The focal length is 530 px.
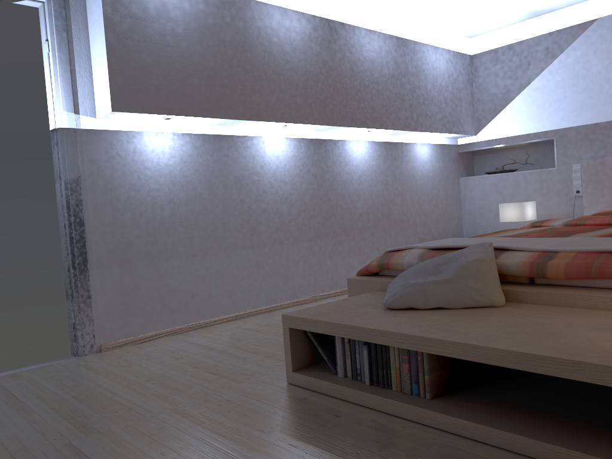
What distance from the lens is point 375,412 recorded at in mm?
1926

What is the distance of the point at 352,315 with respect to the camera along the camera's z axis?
7.12ft

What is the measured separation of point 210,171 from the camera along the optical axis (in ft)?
11.9

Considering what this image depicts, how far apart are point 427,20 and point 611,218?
241 cm

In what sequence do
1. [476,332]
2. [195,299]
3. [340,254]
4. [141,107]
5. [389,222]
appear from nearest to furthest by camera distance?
[476,332] → [141,107] → [195,299] → [340,254] → [389,222]

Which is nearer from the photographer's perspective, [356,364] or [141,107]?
[356,364]

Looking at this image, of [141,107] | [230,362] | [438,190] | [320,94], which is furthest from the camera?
[438,190]

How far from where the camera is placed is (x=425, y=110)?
4.95m

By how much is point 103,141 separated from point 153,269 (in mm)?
837

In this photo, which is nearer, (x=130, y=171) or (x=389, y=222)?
(x=130, y=171)

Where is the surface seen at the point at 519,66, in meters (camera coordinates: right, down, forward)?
(2.07, -1.59, 5.15)

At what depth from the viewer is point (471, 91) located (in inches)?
217

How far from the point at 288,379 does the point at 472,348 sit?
3.10 feet

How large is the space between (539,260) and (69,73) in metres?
2.66

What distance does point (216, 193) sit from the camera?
3.67 m

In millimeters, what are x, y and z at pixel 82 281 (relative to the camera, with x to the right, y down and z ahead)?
(-1286, 297, 3046)

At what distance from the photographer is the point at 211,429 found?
6.17 ft

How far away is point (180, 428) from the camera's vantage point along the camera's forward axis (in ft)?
6.27

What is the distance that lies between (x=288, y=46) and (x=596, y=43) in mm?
2795

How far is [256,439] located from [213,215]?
2.09 meters

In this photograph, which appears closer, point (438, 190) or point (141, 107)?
point (141, 107)

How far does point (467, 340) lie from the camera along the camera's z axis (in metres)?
1.66

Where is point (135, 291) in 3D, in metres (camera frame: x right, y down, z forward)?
(-1.05, 0.38, 3.27)
